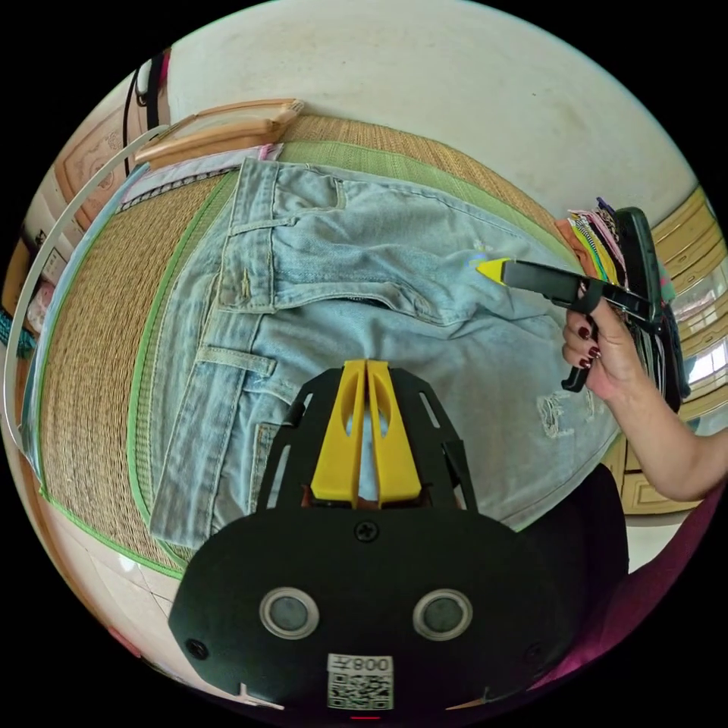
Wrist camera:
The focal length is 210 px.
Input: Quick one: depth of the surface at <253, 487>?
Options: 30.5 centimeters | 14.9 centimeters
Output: 14.9 centimeters
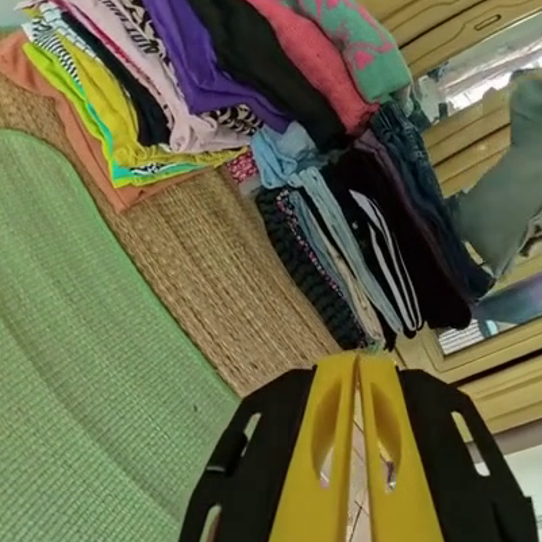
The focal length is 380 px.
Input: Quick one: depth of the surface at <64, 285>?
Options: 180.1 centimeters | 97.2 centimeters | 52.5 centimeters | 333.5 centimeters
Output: 52.5 centimeters
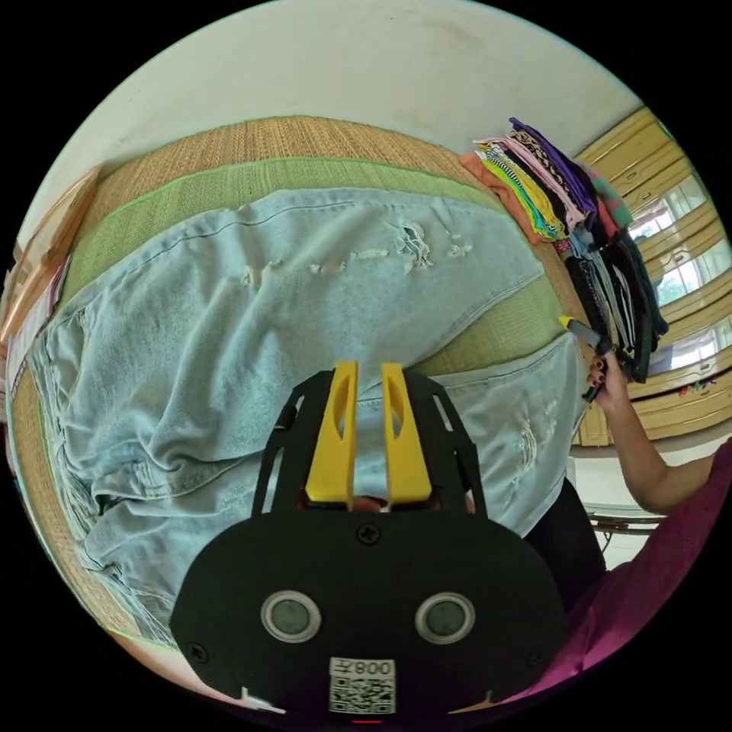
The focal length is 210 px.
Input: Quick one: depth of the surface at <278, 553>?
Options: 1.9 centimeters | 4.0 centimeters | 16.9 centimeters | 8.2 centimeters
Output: 4.0 centimeters
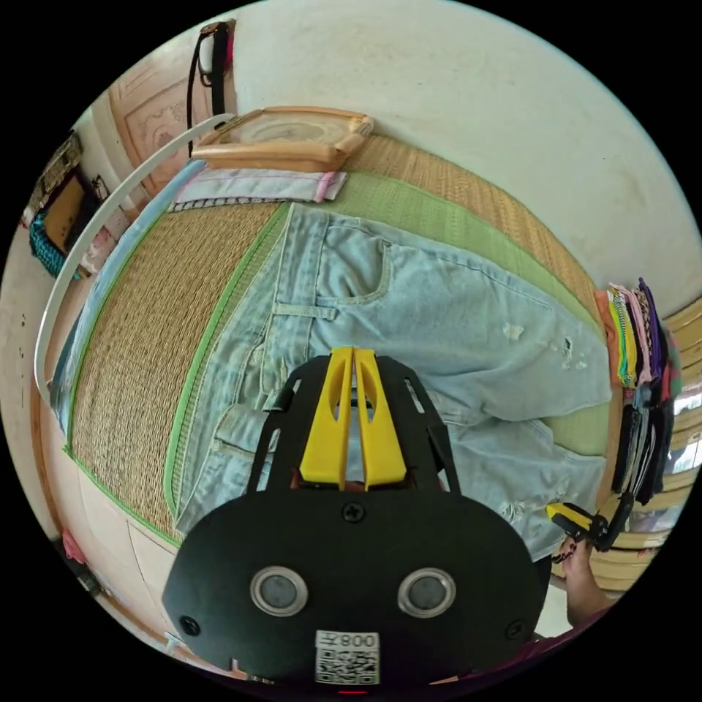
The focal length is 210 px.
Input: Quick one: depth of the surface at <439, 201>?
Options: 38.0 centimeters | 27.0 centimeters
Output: 38.0 centimeters
